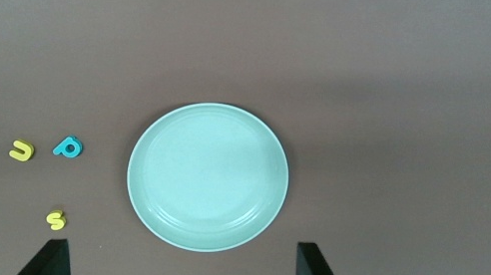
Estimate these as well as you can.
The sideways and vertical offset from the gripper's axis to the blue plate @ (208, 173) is 1 cm to the right and 6 cm down.
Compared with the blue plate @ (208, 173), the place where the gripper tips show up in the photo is lower.
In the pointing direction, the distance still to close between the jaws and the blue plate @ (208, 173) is 33 cm.
